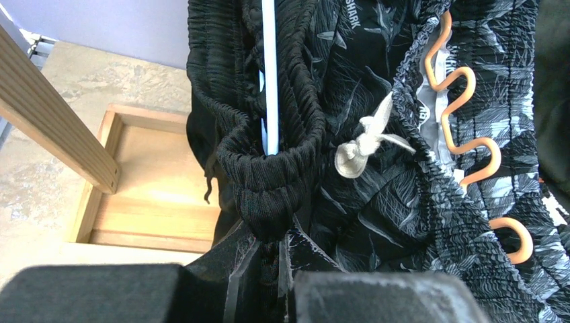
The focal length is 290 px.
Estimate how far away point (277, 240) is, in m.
0.099
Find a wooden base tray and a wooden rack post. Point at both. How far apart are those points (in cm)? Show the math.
Wooden base tray: at (157, 215), depth ≈ 47.6 cm
Wooden rack post: at (36, 110), depth ≈ 24.8 cm
Difference in the image plane ≈ 13.1 cm
Depth difference = 47.6 − 24.8 = 22.8 cm
Total distance = √(difference in the image plane² + depth difference²) = √(13.1² + 22.8²) = 26.3 cm
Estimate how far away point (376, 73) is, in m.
0.251
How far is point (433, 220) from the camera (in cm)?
17.0
